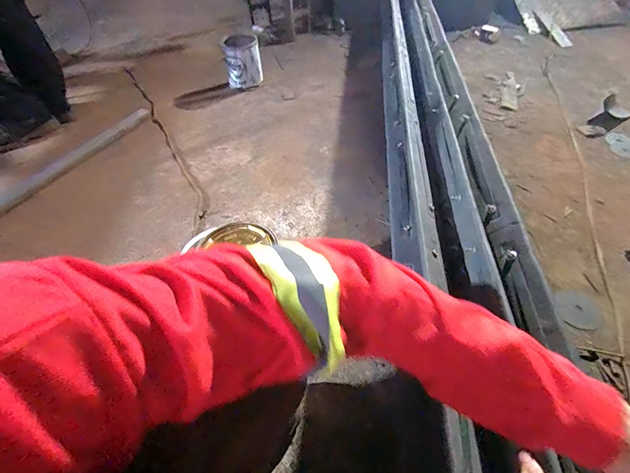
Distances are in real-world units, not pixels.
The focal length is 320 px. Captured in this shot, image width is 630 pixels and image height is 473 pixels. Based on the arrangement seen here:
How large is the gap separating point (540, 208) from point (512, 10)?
1556 mm

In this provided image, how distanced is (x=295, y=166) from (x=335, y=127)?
298 millimetres

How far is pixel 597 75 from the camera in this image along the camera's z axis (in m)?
1.448

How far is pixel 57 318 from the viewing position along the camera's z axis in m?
0.128

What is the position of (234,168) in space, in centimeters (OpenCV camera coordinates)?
(-28.9, -24.2, 114.8)

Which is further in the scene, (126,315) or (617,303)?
(617,303)

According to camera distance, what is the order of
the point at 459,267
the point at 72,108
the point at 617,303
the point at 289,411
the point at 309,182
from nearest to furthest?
the point at 459,267 < the point at 289,411 < the point at 617,303 < the point at 309,182 < the point at 72,108

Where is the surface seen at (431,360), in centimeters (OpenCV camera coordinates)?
(8.8, 9.3, 24.1)

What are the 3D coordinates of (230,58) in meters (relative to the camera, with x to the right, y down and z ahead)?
(-0.370, -0.782, 1.409)

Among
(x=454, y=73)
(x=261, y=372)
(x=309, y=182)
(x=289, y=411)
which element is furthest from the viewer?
(x=309, y=182)

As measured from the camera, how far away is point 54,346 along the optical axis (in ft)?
0.409

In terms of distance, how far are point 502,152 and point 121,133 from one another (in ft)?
4.740

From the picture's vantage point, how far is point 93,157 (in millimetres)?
1237

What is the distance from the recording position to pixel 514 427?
9.32 inches

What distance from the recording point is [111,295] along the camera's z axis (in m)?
0.145

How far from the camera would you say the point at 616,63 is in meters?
1.512

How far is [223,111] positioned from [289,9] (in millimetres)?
912

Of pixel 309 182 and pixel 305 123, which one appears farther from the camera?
pixel 305 123

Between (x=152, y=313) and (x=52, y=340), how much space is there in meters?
0.038

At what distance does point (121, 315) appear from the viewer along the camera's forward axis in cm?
14.4

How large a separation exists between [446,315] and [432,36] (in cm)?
119.0

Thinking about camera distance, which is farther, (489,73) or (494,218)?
(489,73)

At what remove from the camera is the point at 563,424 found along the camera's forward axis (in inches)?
8.65
